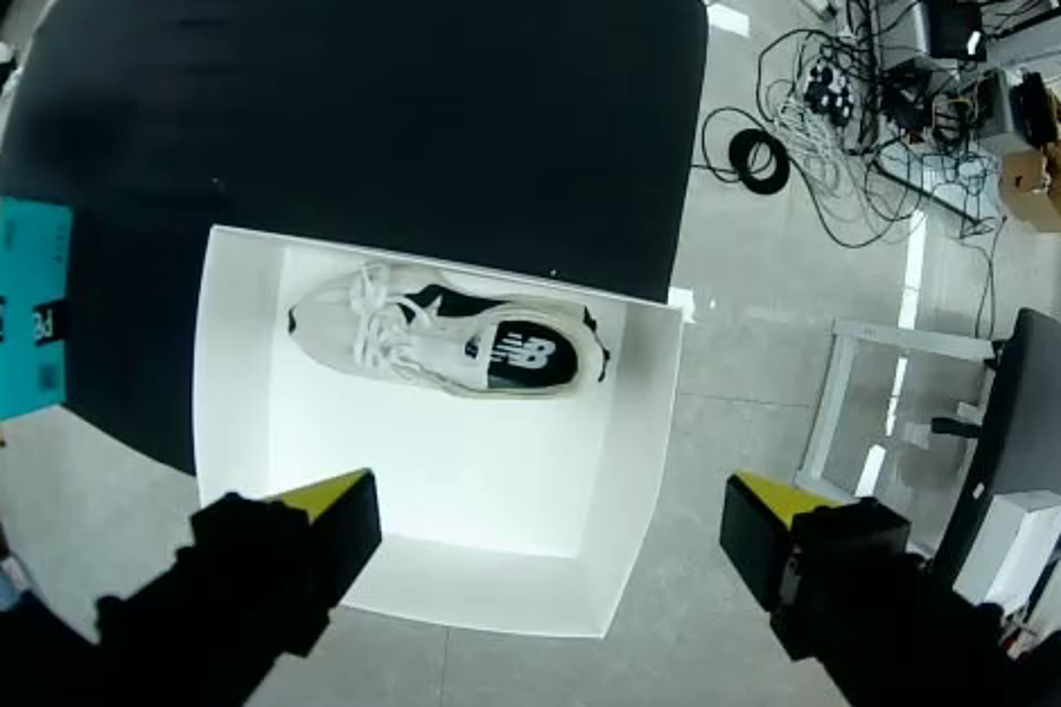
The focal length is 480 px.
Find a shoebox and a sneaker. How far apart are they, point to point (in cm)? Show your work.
Shoebox: pixel (518, 502), depth: about 48.1 cm
Sneaker: pixel (396, 324), depth: about 38.3 cm
Offset in the image plane: about 21.5 cm
Depth offset = 48.1 - 38.3 = 9.8 cm
Distance = sqrt(offset in the image plane^2 + depth offset^2) = sqrt(21.5^2 + 9.8^2) = 23.6 cm
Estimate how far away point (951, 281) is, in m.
1.37
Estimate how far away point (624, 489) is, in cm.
40.5
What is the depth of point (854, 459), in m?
1.37
